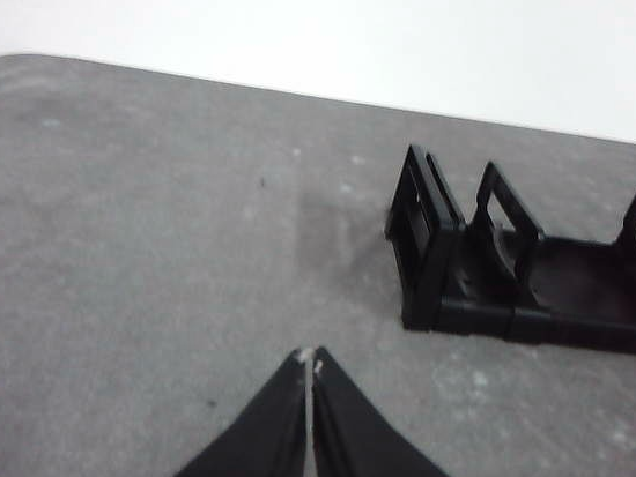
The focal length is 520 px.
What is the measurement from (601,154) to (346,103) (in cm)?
33.6

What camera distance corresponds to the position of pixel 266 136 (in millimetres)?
559

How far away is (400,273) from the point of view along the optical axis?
377 mm

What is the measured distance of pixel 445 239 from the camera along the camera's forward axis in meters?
0.294

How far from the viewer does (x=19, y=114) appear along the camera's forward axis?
0.508 metres

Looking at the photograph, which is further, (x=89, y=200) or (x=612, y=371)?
(x=89, y=200)

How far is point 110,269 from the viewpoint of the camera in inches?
13.03

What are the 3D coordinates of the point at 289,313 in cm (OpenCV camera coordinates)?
(-1.7, 4.6, 32.3)

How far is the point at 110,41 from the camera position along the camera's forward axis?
677 mm

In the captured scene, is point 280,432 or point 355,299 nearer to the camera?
point 280,432

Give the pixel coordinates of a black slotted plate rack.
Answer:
[532,275]

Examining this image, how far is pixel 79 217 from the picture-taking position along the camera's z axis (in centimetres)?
37.5

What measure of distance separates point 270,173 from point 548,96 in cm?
44.6

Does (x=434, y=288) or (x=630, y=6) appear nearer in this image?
(x=434, y=288)

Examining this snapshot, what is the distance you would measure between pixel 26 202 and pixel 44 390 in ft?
0.608

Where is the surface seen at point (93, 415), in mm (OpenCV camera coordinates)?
(-103, 81, 240)

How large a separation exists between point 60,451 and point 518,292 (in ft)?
0.879

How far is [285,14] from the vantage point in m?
0.662
